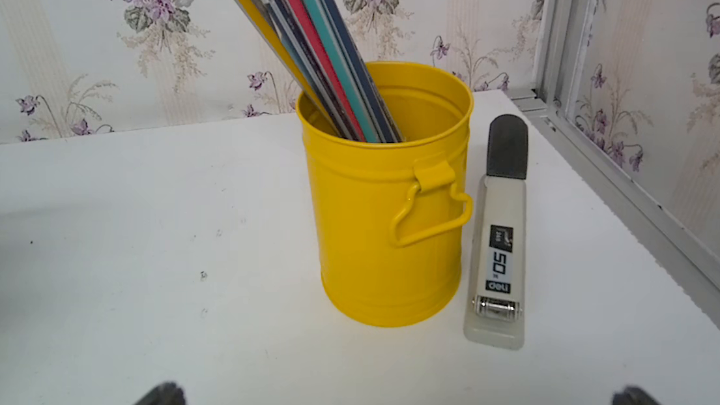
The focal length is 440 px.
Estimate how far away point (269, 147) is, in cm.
42.6
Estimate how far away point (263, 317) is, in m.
0.265
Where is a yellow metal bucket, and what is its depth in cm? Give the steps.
Location: (390, 190)
Opposite edges: (312, 194), (466, 194)
Size in the image = 466 - 312 = 154 px
Physical size ~ 8.1 cm
Distance = focal length * physical size / size in the image = 440 * 8.1 / 154 = 23.1 cm
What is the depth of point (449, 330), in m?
0.256
